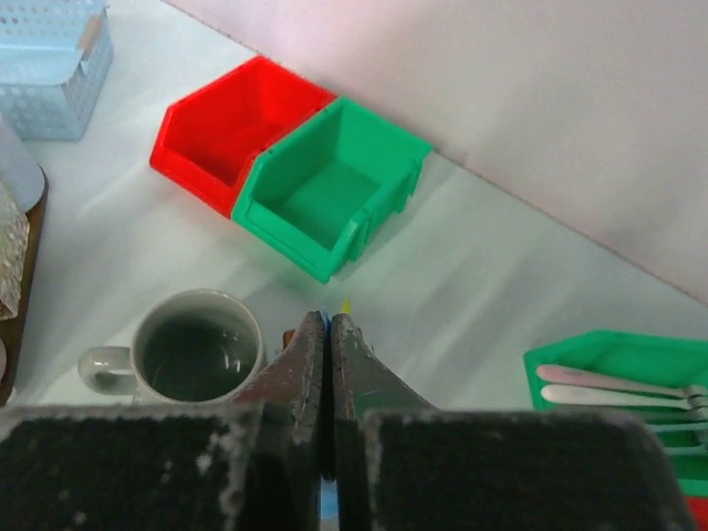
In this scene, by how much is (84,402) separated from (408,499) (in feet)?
1.359

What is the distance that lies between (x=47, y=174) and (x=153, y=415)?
22.89 inches

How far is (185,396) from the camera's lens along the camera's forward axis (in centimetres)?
37.2

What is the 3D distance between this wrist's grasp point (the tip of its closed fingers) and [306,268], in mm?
292

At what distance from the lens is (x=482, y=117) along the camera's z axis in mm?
562

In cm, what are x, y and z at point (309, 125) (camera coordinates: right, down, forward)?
(-4.6, -14.3, 48.4)

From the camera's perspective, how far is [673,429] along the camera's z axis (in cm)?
40.6

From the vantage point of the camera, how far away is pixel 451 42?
0.530m

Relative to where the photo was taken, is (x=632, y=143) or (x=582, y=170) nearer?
(x=632, y=143)

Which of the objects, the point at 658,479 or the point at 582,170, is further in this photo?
the point at 582,170

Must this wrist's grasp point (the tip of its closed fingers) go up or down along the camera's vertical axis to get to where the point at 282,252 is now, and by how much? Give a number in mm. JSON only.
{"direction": "up", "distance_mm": 30}

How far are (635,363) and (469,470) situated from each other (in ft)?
1.450

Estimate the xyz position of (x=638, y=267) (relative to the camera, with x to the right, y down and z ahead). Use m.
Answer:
(0.315, 0.002, 0.540)

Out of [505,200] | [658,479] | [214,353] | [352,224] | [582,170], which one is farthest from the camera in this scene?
[505,200]

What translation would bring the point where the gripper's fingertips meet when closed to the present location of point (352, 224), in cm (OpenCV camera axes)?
(0.6, -5.4, 27.0)

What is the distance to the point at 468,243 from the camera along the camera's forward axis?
518 millimetres

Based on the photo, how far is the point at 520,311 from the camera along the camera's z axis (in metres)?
0.475

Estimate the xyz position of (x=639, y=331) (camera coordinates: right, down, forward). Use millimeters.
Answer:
(280, 65, 479)

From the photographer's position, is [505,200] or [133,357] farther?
[505,200]

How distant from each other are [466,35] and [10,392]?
541 mm

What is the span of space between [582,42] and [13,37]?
71.2 cm

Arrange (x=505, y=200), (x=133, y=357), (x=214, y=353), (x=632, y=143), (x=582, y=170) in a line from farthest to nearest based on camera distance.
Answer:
1. (x=505, y=200)
2. (x=582, y=170)
3. (x=632, y=143)
4. (x=214, y=353)
5. (x=133, y=357)

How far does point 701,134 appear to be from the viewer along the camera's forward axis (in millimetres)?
445

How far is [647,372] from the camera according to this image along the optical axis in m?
0.417

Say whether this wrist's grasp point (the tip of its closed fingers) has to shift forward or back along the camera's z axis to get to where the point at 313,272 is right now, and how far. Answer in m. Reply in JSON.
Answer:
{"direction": "forward", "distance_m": 0.290}

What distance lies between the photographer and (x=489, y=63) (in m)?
0.519

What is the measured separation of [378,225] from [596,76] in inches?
9.95
